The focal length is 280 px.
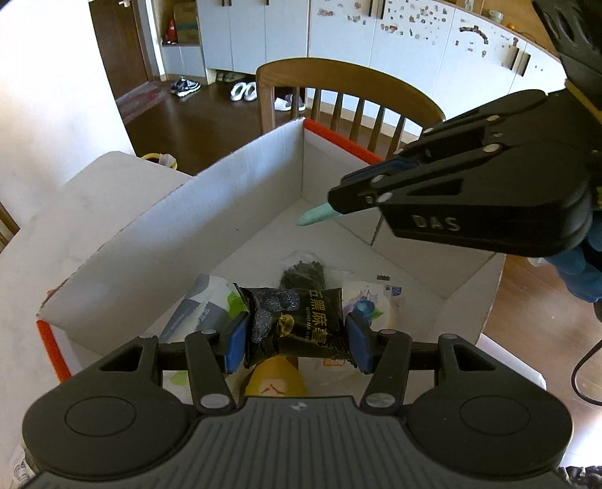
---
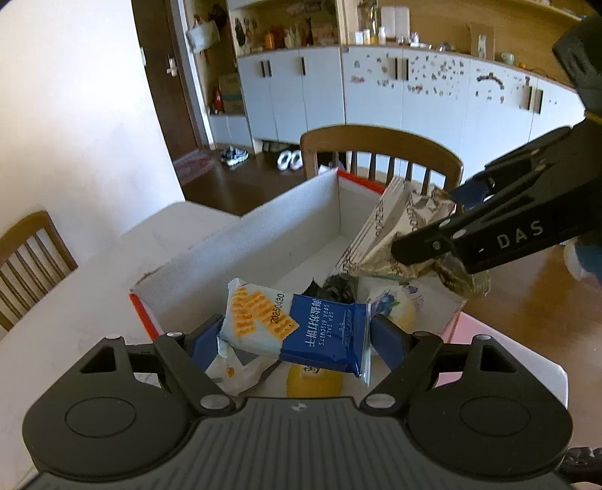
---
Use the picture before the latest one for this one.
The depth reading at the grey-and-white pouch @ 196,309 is 7.5 in.
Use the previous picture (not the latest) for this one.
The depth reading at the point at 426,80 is 49.3 in.
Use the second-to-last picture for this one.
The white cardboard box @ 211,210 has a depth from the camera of 8.6 in.
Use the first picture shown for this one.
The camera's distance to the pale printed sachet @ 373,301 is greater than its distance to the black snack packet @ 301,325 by 2.8 in.
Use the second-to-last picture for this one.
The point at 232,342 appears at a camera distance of 4.2 in.
